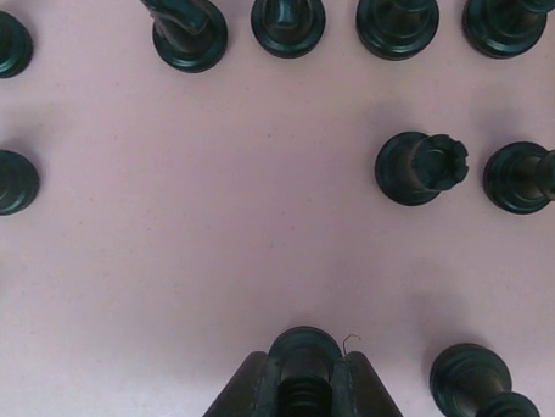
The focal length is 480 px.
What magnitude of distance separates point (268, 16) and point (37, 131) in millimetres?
63

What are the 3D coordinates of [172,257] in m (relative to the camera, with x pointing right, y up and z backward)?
(-0.026, -0.012, -0.120)

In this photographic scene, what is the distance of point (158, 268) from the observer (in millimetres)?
120

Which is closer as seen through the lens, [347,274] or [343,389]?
[343,389]

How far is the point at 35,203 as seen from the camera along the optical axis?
12.0 centimetres

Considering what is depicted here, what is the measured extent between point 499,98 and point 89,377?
0.123m

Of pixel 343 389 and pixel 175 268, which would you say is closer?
pixel 343 389

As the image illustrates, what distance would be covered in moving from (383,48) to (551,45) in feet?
0.140

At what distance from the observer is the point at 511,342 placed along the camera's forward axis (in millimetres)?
116

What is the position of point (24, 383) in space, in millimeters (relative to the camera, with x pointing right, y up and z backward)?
(-63, -44, -122)

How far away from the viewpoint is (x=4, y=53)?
0.370 feet

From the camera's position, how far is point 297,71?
117 mm

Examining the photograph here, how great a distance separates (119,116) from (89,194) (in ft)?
0.068

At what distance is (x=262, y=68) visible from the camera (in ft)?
0.384

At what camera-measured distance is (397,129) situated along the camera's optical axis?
11.6 cm

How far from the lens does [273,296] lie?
0.390 ft

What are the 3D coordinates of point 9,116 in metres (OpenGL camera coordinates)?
(-0.066, 0.023, -0.120)

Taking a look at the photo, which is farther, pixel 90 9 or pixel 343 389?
pixel 90 9

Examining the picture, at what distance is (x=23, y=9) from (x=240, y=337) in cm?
9.6

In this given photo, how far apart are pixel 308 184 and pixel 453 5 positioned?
2.22 inches

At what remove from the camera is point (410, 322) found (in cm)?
11.7
